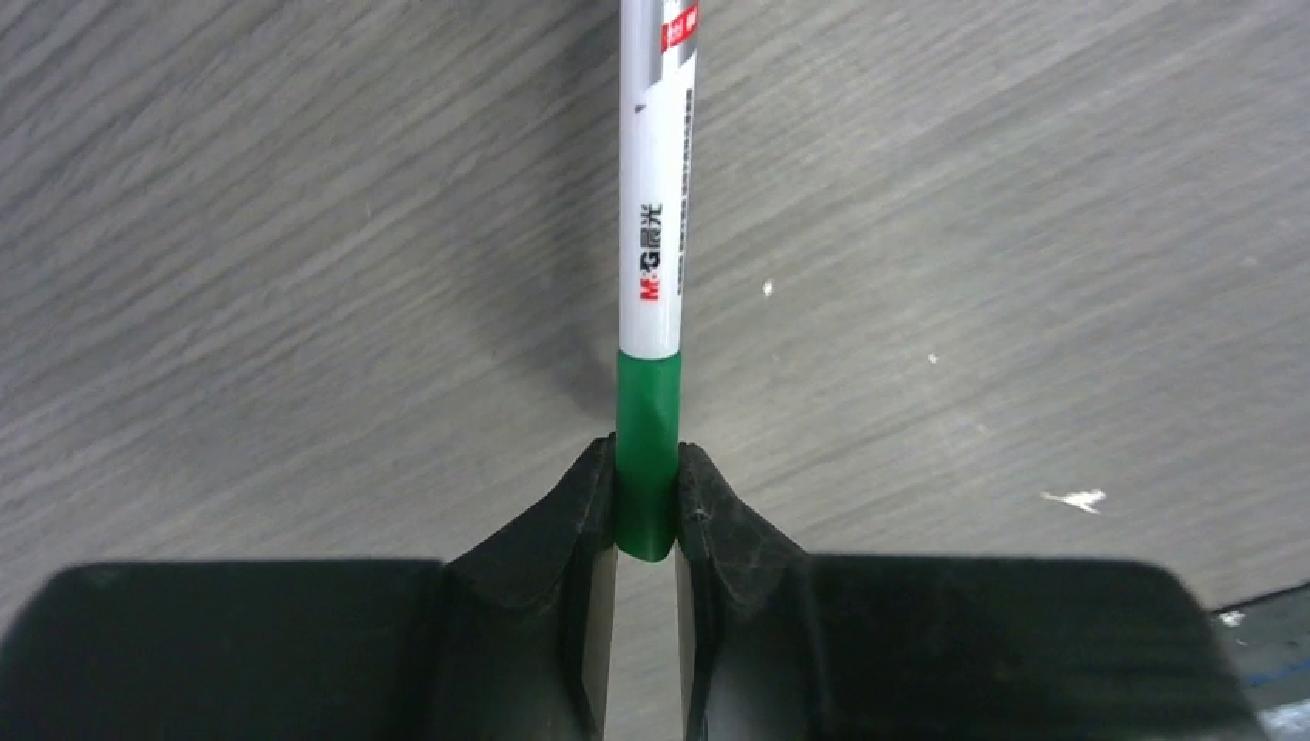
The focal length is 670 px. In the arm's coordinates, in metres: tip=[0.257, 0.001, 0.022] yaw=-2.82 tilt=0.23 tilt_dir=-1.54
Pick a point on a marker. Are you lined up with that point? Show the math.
Marker: pixel (657, 53)
Spot straight below the gripper: (643, 454)
Offset right in the image ≈ 0.002 m
Offset up in the image ≈ 0.085 m
Image right, in the arm's axes = (cos(yaw), sin(yaw)) = (cos(-2.82), sin(-2.82)) = (-0.949, -0.316)
Image up, in the arm's axes = (-sin(yaw), cos(yaw)) = (0.316, -0.949)
Move = offset right × image right + offset up × image up = 0.002 × (-0.949, -0.316) + 0.085 × (0.316, -0.949) = (0.025, -0.081) m
New position = tip + move = (0.257, 0.001) + (0.025, -0.081) = (0.282, -0.080) m
Distance to move = √(0.025² + (-0.081)²) = 0.085 m
Lined up (within 0.02 m)? 0.085 ≥ 0.02, so no
